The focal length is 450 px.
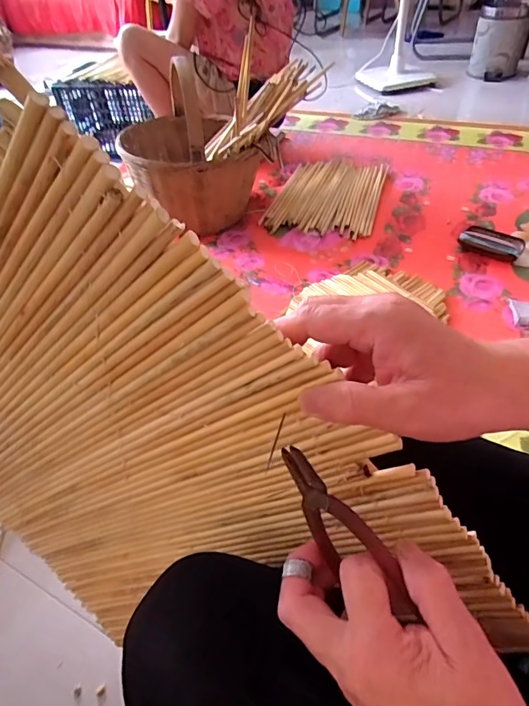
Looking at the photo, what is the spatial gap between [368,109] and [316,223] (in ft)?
2.901

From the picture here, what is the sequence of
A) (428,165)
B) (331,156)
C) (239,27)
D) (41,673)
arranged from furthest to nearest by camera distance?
1. (331,156)
2. (428,165)
3. (239,27)
4. (41,673)

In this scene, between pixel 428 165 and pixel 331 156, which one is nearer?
pixel 428 165

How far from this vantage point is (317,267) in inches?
48.27

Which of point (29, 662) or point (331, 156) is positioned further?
point (331, 156)

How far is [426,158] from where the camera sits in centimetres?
159.4

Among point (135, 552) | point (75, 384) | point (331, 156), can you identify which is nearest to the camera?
point (75, 384)

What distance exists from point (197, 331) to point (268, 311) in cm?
89.3

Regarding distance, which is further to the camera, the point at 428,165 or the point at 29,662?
the point at 428,165

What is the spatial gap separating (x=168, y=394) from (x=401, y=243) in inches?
44.46

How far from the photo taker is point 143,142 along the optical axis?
55.71 inches

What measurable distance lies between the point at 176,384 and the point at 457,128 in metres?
1.898

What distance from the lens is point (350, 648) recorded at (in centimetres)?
21.9

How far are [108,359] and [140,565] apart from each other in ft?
0.932

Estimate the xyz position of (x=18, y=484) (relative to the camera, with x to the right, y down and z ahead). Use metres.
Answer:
(-0.268, 0.143, 0.491)

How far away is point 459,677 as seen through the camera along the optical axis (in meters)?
0.202

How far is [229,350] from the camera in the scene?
244mm

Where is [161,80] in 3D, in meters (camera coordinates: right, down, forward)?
(-0.325, -0.857, 1.420)

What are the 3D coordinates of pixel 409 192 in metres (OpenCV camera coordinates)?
(0.475, -0.522, 1.470)

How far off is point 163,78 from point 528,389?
5.084 feet

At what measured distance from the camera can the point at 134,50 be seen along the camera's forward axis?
1.365 metres

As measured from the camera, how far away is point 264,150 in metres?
1.245

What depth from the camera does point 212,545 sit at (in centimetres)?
39.5
